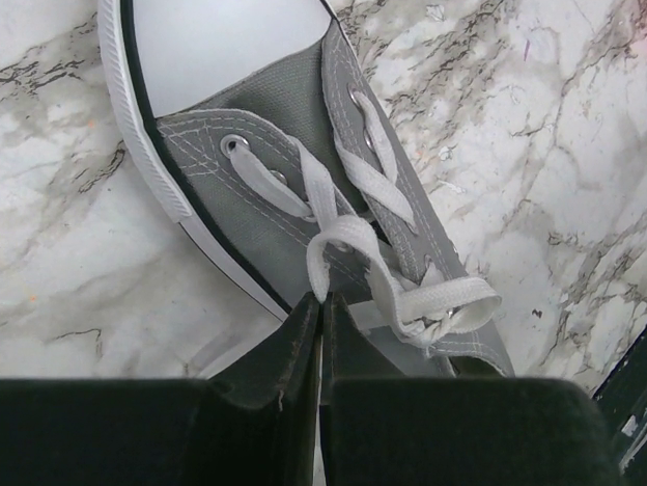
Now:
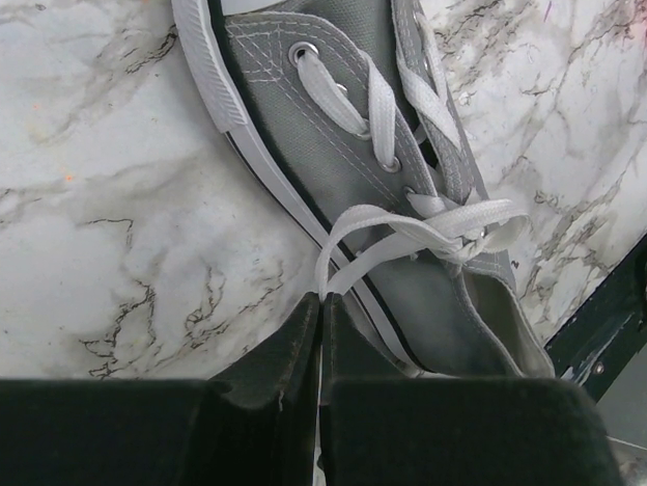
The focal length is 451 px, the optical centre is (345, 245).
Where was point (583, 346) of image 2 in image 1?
[644, 391]
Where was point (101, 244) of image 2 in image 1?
[71, 357]
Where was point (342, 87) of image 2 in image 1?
[278, 173]
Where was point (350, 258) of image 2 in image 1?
hidden
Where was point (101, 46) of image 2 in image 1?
[52, 173]
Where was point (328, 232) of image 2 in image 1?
hidden
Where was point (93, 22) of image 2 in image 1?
[43, 153]
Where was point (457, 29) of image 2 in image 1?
[424, 87]
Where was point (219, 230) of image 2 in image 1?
[191, 326]
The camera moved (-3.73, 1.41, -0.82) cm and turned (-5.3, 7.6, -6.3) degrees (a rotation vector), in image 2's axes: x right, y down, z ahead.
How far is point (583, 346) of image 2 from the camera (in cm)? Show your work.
In image 1: (644, 391)
Lens distortion: small
Without the rotation = (644, 391) rotated by (5.3, -7.6, 6.3) degrees = (545, 363)
Disparity in x = 545 - 583 = -38 px
Pixels from centre = 545 - 345 = 200 px
Depth = (focal length × move right - pixels from centre × move ahead) / disparity = (451 × (-3.73) - 200 × (-0.82)) / (-38) = (-1682.23 - (-164)) / (-38) = -1518.23 / (-38) = 40.0 cm
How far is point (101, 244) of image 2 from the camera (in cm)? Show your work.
In image 1: (71, 357)
Lens distortion: small
Without the rotation = (71, 357) rotated by (5.3, -7.6, 6.3) degrees = (-23, 286)
Disparity in x = -23 - 101 = -124 px
Pixels from centre = -23 - 345 = -368 px
Depth = (focal length × move right - pixels from centre × move ahead) / disparity = (451 × (-3.73) - (-368) × (-0.82)) / (-124) = (-1682.23 - 301.76) / (-124) = -1983.99 / (-124) = 16.0 cm
